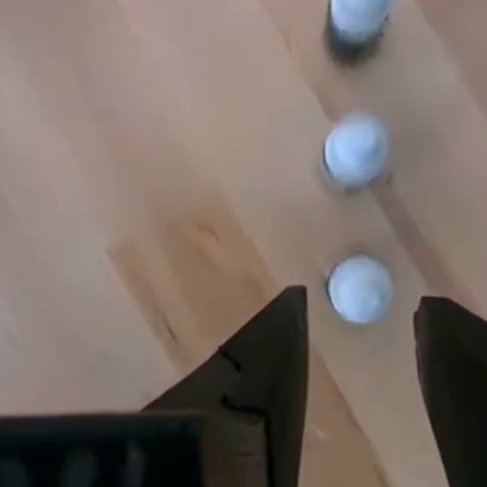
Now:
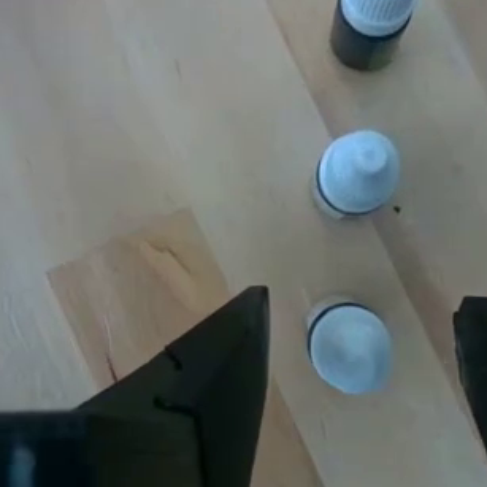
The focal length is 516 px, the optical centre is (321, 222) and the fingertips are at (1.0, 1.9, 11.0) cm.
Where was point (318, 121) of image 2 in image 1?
[318, 109]
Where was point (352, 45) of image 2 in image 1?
[340, 48]
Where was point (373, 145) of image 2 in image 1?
[368, 131]
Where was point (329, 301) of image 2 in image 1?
[340, 257]
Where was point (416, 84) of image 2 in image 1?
[399, 72]
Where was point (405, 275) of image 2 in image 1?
[401, 232]
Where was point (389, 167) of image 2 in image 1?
[381, 147]
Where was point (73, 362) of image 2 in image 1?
[139, 327]
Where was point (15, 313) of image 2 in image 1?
[86, 289]
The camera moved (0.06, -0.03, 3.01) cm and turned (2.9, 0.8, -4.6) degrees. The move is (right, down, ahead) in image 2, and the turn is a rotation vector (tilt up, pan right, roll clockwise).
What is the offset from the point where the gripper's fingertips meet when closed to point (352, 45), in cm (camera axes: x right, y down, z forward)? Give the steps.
In image 1: (340, 48)
Lens distortion: small
Corrected for the turn = (340, 48) rotated by (-2.9, -0.8, 4.6) degrees = (345, 78)
Disparity in y = 78 − 45 = 33 px
Pixels from centre = 78 − 222 = -144 px
Depth = (focal length × move down − pixels from centre × move ahead) ÷ disparity = (516 × (-0.03) − (-144) × 3.01) ÷ 33 = (-15.48 − (-433.44)) ÷ 33 = 417.96 ÷ 33 = 12.7 cm
Right of the camera = (x − centre x) × depth ÷ focal length = (352 − 321) × 12.7 ÷ 516 = 0.8 cm
Down from the camera = (y − centre y) × depth ÷ focal length = (45 − 222) × 12.7 ÷ 516 = -4.4 cm
From the fingertips = (right, down, depth) − fingertips = (0.8, -4.4, 12.7) − (1.0, 1.9, 11.0) = (-0.2, -6.3, 1.7) cm
Would closing now pinch that exact spot? no
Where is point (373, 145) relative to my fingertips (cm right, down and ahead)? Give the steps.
In image 1: (368, 131)
Lens distortion: small
Corrected for the turn = (368, 131) rotated by (-2.9, -0.8, 4.6) degrees = (366, 162)
Disparity in y = 162 − 145 = 17 px
Pixels from centre = 162 − 222 = -60 px
Depth = (focal length × move down − pixels from centre × move ahead) ÷ disparity = (516 × (-0.03) − (-60) × 3.01) ÷ 17 = (-15.48 − (-180.6)) ÷ 17 = 165.12 ÷ 17 = 9.7 cm
Right of the camera = (x − centre x) × depth ÷ focal length = (373 − 321) × 9.7 ÷ 516 = 1.0 cm
Down from the camera = (y − centre y) × depth ÷ focal length = (145 − 222) × 9.7 ÷ 516 = -1.4 cm
From the fingertips = (right, down, depth) − fingertips = (1.0, -1.4, 9.7) − (1.0, 1.9, 11.0) = (0.0, -3.3, -1.3) cm
Would closing now pinch that exact spot? no
